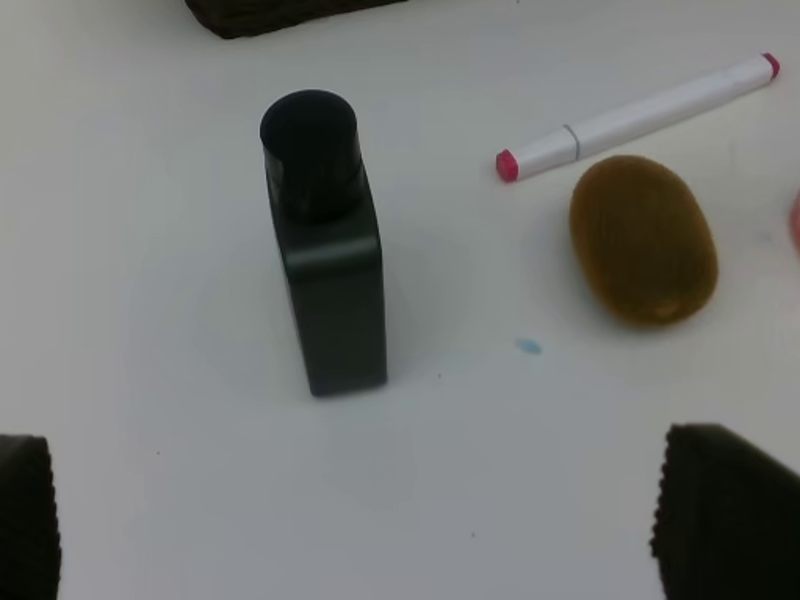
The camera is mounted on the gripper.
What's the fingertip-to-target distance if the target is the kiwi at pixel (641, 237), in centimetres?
30.1

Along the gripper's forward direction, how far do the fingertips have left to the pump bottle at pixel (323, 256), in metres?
0.189

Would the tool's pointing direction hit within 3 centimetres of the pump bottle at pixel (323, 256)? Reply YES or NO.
NO

